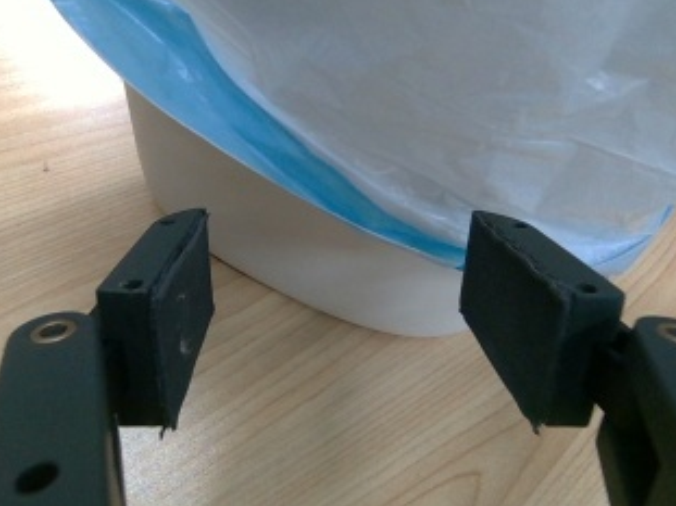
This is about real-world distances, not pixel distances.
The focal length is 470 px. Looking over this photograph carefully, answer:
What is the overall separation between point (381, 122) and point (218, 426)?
0.392ft

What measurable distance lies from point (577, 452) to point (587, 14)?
167 millimetres

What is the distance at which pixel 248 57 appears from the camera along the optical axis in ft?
0.315

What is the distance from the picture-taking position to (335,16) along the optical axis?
8.3cm

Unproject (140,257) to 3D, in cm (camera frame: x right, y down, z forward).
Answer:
(-3.6, 0.1, 8.4)

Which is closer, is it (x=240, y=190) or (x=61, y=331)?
(x=61, y=331)

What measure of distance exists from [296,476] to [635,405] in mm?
116

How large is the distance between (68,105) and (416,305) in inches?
7.97

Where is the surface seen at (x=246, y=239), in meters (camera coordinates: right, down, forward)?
(-0.035, -0.005, 0.177)

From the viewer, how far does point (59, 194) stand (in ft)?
0.661

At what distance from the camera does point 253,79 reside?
0.099m

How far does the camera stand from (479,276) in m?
0.100

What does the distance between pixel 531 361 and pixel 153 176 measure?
0.526 ft

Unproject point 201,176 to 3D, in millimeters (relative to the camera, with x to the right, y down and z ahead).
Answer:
(-48, -27, 163)

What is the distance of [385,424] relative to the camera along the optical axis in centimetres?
17.4

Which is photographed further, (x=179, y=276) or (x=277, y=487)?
(x=277, y=487)

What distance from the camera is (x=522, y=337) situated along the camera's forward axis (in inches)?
3.46

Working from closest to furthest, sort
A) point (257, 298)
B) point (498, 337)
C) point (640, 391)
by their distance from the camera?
point (640, 391)
point (498, 337)
point (257, 298)

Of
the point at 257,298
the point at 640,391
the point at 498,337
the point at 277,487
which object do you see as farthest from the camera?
the point at 257,298

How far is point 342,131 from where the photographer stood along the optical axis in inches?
3.91

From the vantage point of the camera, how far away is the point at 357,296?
0.177m

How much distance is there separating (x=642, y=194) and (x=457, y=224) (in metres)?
0.037

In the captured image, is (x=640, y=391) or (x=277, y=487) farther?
(x=277, y=487)
